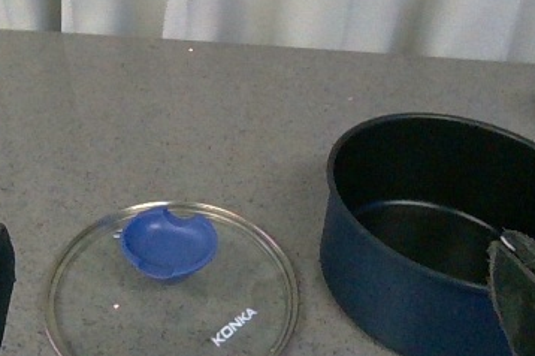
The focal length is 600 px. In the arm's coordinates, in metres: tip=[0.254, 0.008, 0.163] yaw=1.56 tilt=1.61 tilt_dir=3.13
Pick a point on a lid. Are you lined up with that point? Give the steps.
Lid: at (171, 302)
Where the gripper would land, going straight down: below the picture
Error right in the picture ~ -0.014 m
Error up in the picture ~ 0.216 m
Picture right, in the arm's axes = (cos(yaw), sin(yaw)) = (cos(1.56), sin(1.56)) = (0.011, 1.000)
Picture up, in the arm's axes = (-sin(yaw), cos(yaw)) = (-1.000, 0.011)
Move = error right * picture right + error up * picture up = -0.014 * (0.011, 1.000) + 0.216 * (-1.000, 0.011) = (-0.216, -0.012) m
Target = tip + move = (0.254, 0.008) + (-0.216, -0.012) = (0.038, -0.004) m
Length of the move = sqrt((-0.216)**2 + (-0.012)**2) = 0.216 m
Lined up (within 0.02 m)? 0.216 >= 0.02, so no
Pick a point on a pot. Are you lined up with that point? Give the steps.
Pot: at (462, 235)
Where the gripper would land, going straight down: below the picture
Error right in the picture ~ 0.205 m
Error up in the picture ~ 0.279 m
Picture right, in the arm's axes = (cos(yaw), sin(yaw)) = (cos(1.56), sin(1.56)) = (0.011, 1.000)
Picture up, in the arm's axes = (-sin(yaw), cos(yaw)) = (-1.000, 0.011)
Move = error right * picture right + error up * picture up = 0.205 * (0.011, 1.000) + 0.279 * (-1.000, 0.011) = (-0.277, 0.208) m
Target = tip + move = (0.254, 0.008) + (-0.277, 0.208) = (-0.023, 0.216) m
Length of the move = sqrt((-0.277)**2 + 0.208**2) = 0.346 m
Lined up (within 0.02 m)? 0.346 >= 0.02, so no
